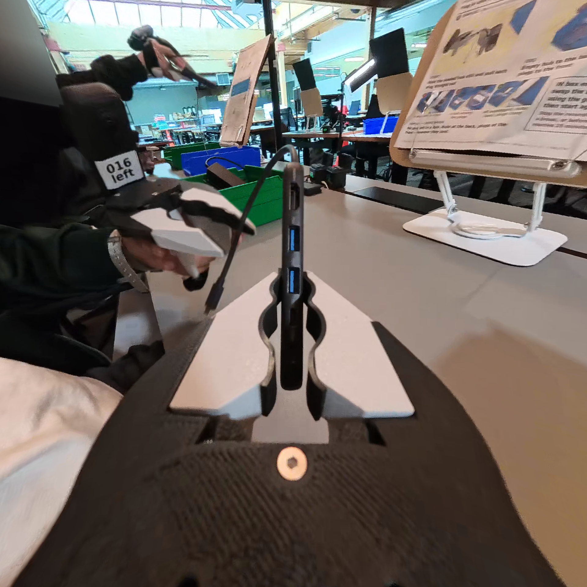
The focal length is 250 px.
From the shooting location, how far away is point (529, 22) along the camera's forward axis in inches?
12.20

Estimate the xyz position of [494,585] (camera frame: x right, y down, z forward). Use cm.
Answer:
(3.0, 4.3, 3.7)

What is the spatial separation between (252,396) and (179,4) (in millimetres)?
7500

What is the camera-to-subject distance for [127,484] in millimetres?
50

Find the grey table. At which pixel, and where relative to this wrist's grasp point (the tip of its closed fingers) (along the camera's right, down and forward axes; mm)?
(413, 301), offset (159, 26, 174)

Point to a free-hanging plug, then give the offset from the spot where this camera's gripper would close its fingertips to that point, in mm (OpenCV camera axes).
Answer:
[214, 295], offset (-94, 17, 142)

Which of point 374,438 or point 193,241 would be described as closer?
point 374,438

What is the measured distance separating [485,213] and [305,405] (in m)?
0.592

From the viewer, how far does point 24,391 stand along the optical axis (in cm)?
22.1

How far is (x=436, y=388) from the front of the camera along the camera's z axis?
69 millimetres

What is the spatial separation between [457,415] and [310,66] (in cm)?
312.6

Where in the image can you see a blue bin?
(222,152)

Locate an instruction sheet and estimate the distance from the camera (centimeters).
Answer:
[489,79], 34.0 centimeters

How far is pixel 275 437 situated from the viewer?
0.674ft

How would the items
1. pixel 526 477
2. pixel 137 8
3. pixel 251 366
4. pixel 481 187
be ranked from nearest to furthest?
pixel 251 366, pixel 526 477, pixel 481 187, pixel 137 8

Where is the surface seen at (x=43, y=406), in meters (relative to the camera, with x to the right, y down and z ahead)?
(-0.224, 0.101, 0.221)

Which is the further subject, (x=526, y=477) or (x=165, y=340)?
(x=165, y=340)

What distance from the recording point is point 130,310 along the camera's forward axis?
926 mm

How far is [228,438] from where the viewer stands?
0.187 feet

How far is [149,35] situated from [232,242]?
0.839 m

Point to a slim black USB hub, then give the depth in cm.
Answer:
[293, 222], 12.5 cm

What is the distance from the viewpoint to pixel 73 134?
0.213 meters
